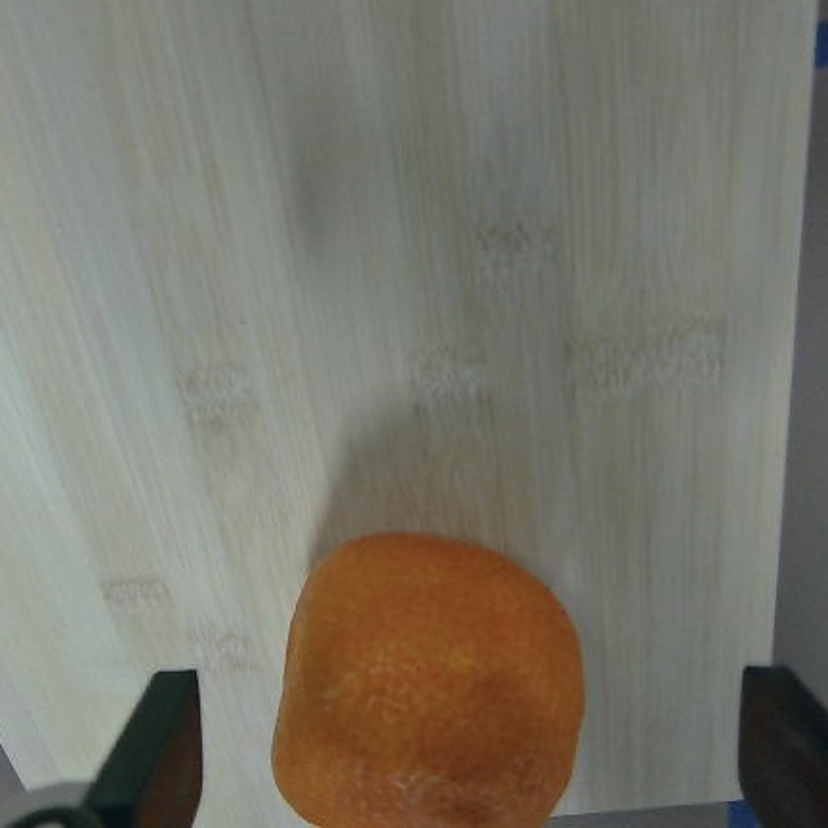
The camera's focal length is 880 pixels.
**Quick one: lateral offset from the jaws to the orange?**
Measured left/right from the fingertips, the orange sits 0.4 cm to the left.

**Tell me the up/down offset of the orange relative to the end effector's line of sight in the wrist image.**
The gripper's vertical error to the orange, expressed in its own frame, is 1.4 cm down.

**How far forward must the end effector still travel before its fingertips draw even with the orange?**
In the gripper's forward direction, the gap from the tips to the orange measures 2.3 cm.

